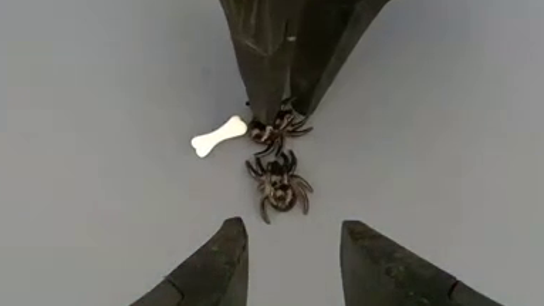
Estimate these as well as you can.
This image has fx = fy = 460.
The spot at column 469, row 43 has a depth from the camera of 23.6cm.
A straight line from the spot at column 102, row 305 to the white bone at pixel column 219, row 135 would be 8.6cm long.
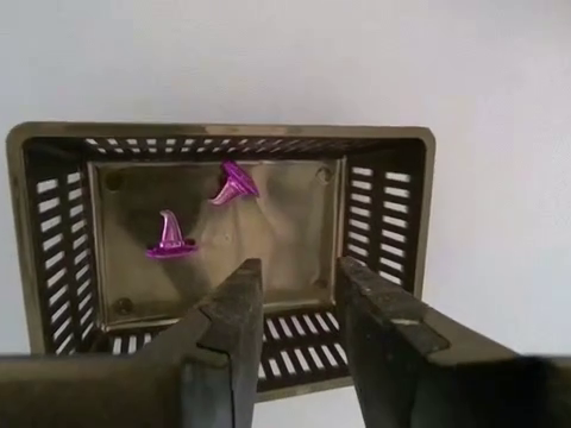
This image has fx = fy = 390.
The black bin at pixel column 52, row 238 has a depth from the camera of 13.5cm.
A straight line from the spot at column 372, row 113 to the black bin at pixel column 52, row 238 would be 16.0cm long.
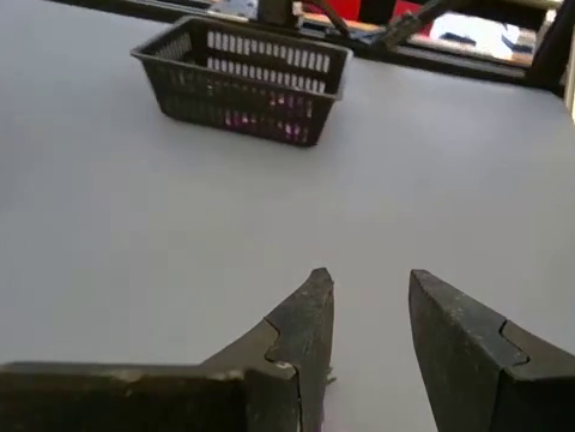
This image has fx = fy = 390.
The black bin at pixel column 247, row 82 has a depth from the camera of 27.8cm.
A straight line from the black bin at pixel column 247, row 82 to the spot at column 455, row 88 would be 29.4cm long.
